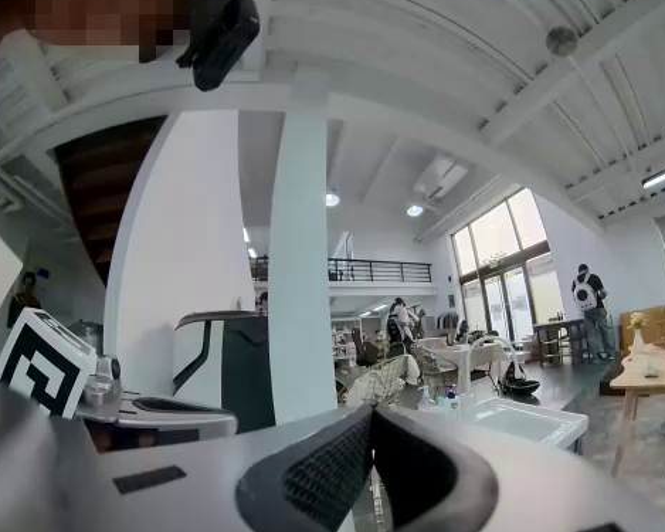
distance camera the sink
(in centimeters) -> 47 cm
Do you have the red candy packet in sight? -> No
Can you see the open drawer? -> No
